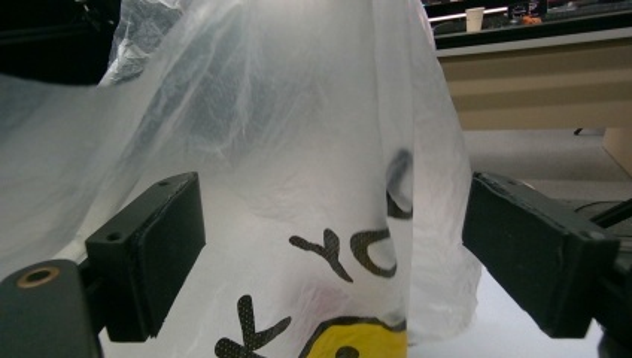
The camera's distance to the spot at [583, 33] comes out to 110 centimeters.
When the spot at [570, 273] and the spot at [535, 342] are compared by distance to the camera, the closer is the spot at [570, 273].
The spot at [529, 154] appears at a camera distance of 189 centimeters.
The spot at [535, 342] and the spot at [444, 41] are 124 centimeters apart.
From the lens, the spot at [444, 41] is about 126 centimeters away.
Taking depth into account, the spot at [577, 41] and the spot at [529, 154] are 91 centimeters apart.
